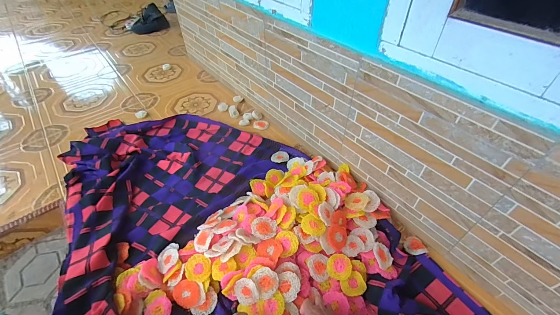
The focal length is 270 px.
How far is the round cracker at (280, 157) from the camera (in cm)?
101.6
